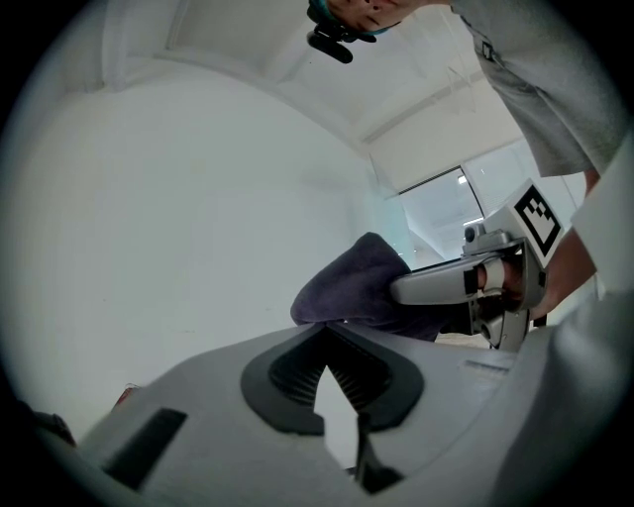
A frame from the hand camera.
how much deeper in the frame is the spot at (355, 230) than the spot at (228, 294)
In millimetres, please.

About 583 millimeters

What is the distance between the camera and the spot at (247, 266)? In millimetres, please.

About 527 millimeters

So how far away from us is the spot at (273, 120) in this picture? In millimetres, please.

About 852 millimeters

